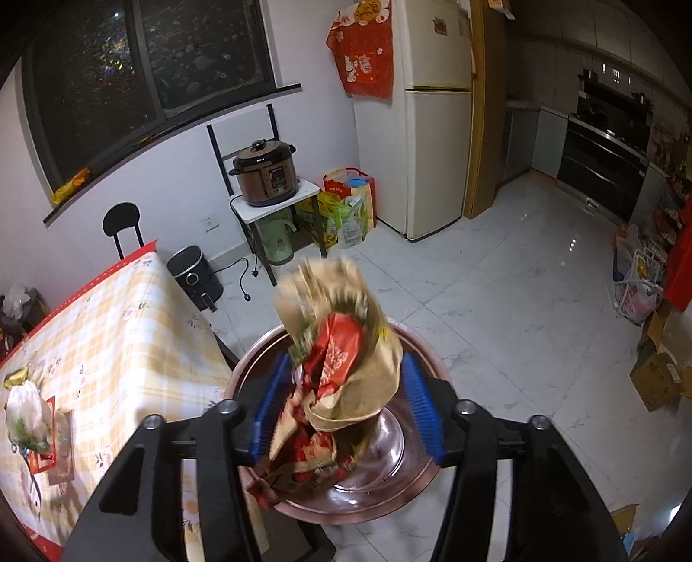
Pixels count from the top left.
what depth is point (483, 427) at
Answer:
around 61 mm
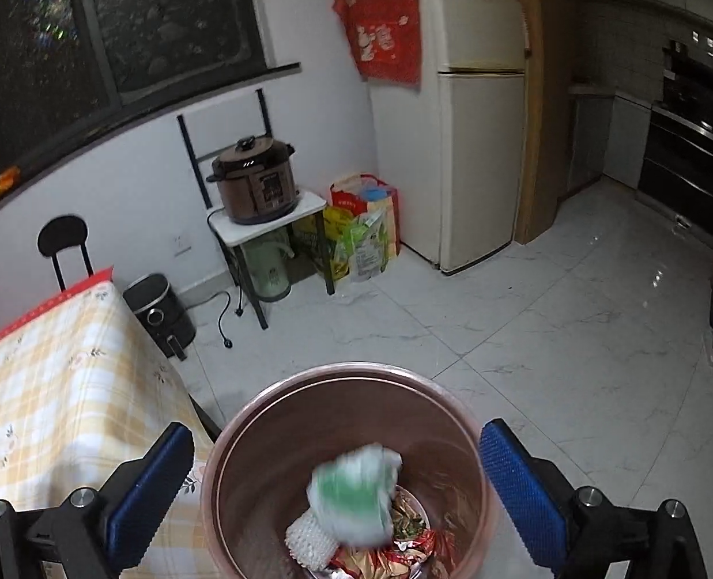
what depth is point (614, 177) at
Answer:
around 2157 mm
